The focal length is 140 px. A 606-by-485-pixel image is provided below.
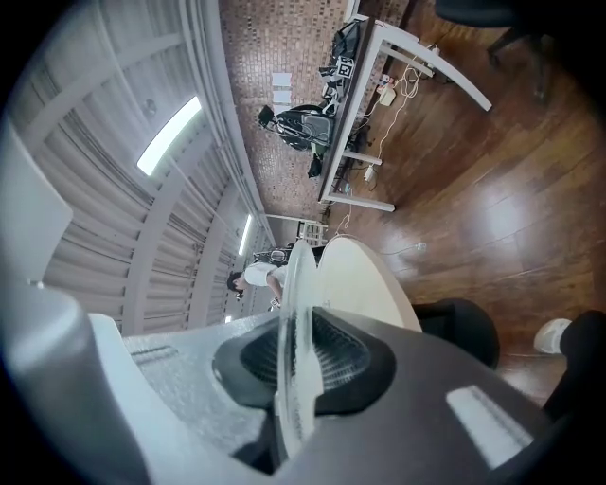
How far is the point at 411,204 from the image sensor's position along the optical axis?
0.918 metres

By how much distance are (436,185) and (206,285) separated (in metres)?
3.386

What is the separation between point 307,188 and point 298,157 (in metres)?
0.906

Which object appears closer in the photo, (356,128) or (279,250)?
(279,250)

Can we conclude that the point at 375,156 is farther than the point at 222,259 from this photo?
No

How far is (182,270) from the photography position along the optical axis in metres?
1.928

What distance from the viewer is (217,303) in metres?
3.133

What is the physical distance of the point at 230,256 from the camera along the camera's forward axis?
375.4 centimetres

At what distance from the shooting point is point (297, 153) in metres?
2.547

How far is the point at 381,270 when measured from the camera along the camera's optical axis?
184 mm

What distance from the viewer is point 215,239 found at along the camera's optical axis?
257.4cm

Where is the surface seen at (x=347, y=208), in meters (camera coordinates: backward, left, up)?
(-2.503, -0.699, 0.539)

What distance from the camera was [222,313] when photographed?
11.015 ft

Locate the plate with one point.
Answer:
[294,275]

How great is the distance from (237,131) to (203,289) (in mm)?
3001

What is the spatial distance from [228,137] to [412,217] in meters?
3.050

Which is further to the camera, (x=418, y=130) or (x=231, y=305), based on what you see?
(x=231, y=305)

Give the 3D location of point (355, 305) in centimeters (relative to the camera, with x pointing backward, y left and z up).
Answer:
(-23.4, -8.4, -12.0)
